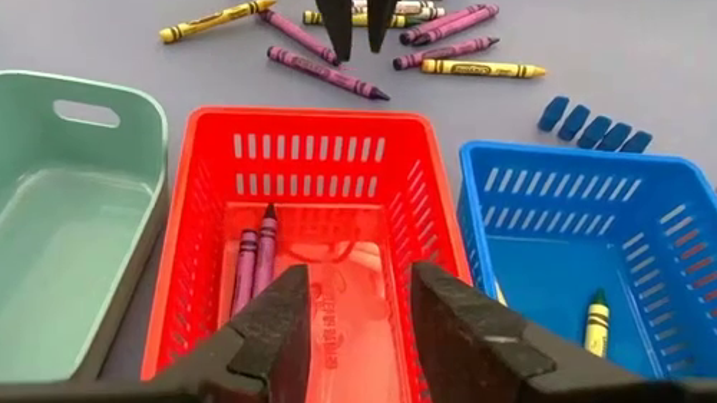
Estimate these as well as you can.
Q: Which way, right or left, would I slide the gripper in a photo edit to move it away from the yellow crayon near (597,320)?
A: left
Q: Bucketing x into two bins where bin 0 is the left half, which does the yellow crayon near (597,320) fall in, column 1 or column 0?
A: column 1
